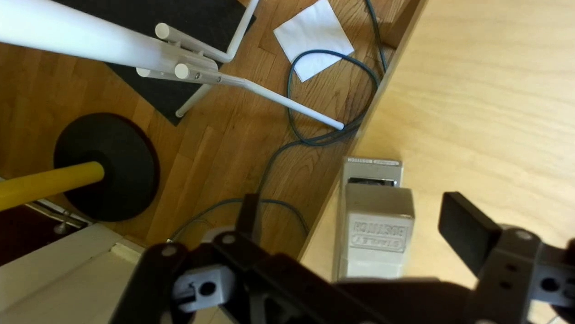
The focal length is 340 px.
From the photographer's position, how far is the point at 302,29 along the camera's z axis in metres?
0.917

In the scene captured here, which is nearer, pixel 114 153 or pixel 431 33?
pixel 431 33

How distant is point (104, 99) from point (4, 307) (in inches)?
23.84

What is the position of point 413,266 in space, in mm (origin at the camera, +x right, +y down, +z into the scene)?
(83, 68, 219)

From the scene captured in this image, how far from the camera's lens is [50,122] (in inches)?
43.31

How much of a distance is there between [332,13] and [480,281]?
3.011 feet

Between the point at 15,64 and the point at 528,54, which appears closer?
the point at 528,54

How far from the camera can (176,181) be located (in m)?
1.055

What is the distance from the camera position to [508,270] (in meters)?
0.090

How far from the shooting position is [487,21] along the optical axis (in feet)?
0.618

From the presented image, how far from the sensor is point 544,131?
0.192 m

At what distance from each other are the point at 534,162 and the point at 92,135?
1.112 m

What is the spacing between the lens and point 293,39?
3.039 feet

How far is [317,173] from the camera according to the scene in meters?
0.976

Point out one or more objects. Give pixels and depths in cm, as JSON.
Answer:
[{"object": "grey stapler", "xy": [378, 229], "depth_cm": 15.6}]

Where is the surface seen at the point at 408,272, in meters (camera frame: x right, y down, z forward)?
(0.080, 0.073, 0.220)

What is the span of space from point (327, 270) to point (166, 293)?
0.155m

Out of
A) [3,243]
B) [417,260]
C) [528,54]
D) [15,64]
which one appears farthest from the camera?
[15,64]
